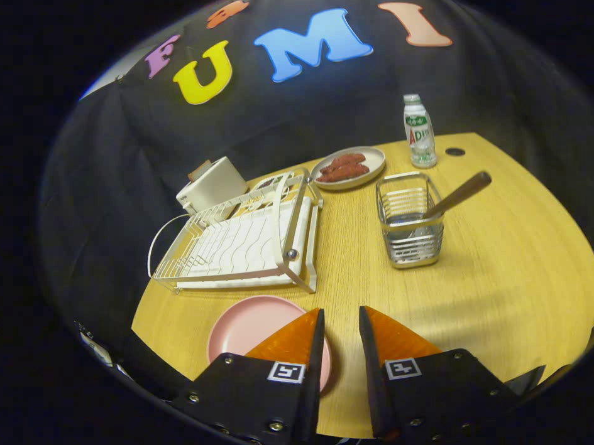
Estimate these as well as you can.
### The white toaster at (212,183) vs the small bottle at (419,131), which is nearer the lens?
The small bottle.

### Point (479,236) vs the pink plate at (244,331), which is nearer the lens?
Point (479,236).

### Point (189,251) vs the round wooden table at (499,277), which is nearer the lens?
The round wooden table at (499,277).

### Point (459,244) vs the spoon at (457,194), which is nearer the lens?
The spoon at (457,194).

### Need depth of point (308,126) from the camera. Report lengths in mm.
641 mm.

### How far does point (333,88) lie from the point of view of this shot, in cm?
51.7 cm.

